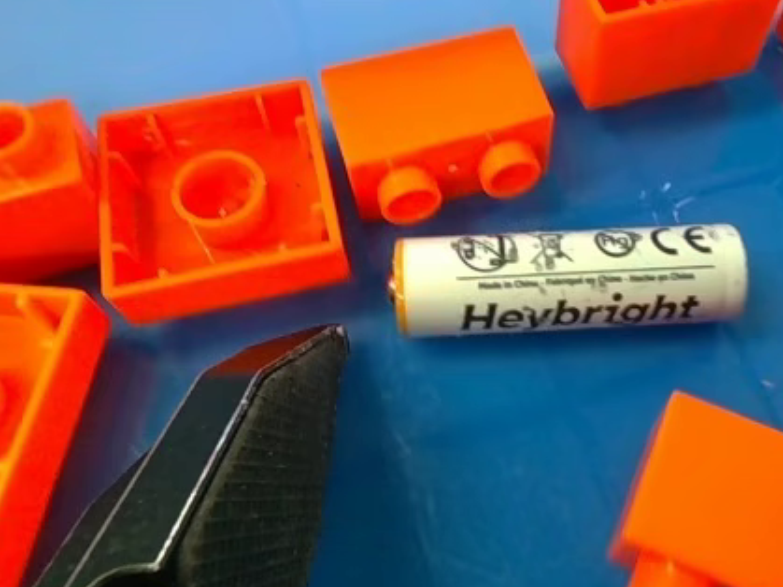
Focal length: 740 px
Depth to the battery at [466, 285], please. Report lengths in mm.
Roughly 101 millimeters.
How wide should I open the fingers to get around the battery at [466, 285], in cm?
About 1.3 centimeters across.
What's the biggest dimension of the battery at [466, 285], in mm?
It measures roughly 50 millimeters.
